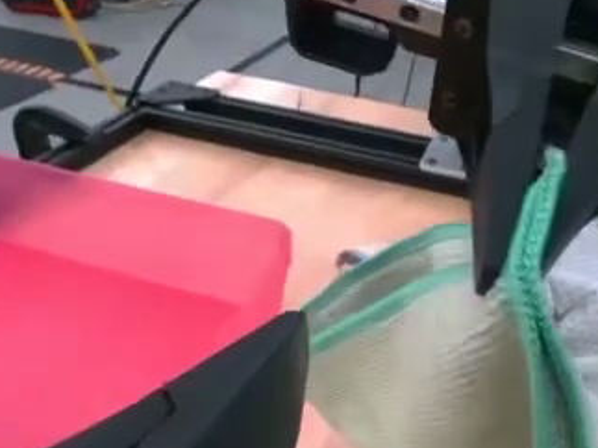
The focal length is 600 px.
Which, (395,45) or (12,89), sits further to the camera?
(12,89)

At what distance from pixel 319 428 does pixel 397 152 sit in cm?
32.6

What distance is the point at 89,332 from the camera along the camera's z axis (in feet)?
1.294

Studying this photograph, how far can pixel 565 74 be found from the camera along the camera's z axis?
0.514 feet

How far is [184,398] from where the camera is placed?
2.93 inches

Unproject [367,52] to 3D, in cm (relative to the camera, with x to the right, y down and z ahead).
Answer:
(2.3, -5.7, 20.1)

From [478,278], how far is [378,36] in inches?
4.24

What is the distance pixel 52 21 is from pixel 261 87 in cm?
348.3

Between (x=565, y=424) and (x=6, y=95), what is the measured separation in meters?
3.098

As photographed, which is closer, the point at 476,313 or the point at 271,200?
the point at 476,313

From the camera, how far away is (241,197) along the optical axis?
530 mm

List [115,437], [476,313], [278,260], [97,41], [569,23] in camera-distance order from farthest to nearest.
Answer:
[97,41] > [278,260] > [569,23] > [476,313] > [115,437]

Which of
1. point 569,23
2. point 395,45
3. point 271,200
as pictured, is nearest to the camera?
point 569,23

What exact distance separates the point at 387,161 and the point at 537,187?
1.415ft

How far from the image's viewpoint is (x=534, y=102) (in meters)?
0.132

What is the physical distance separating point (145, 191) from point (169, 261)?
0.050m

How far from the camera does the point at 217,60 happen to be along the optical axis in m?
3.252

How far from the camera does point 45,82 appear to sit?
2.998 metres

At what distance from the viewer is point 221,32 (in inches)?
143.78

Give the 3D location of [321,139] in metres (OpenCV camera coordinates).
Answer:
(0.024, -0.081, 0.586)

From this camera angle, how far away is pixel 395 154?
0.560 m

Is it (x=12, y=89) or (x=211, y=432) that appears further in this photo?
(x=12, y=89)

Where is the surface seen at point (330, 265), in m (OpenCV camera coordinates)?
(0.025, 0.031, 0.448)
